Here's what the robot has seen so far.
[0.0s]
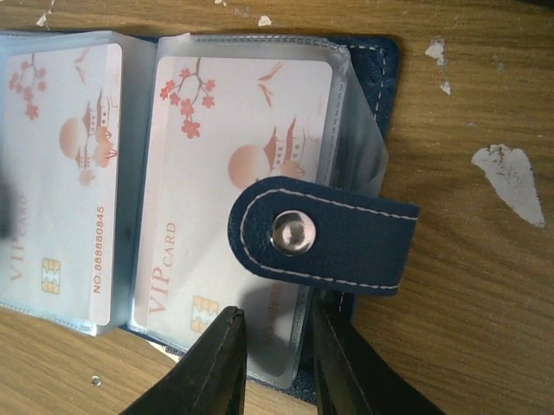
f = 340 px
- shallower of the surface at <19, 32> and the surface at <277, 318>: The surface at <277, 318>.
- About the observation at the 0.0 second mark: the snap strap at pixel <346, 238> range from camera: 7.4 cm.
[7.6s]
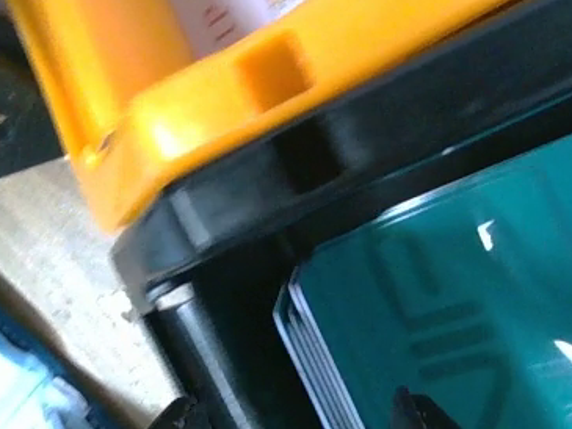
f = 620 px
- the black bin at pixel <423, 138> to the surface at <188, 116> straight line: 2.6 cm.
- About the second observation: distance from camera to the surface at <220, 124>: 6.7 cm.
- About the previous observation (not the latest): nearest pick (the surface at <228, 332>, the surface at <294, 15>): The surface at <228, 332>.
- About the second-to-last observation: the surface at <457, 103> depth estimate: 8.5 cm.
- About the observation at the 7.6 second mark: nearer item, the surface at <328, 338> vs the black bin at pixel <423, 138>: The black bin at pixel <423, 138>.
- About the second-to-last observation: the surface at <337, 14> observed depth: 9.4 cm.
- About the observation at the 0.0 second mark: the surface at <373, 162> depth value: 9.0 cm.
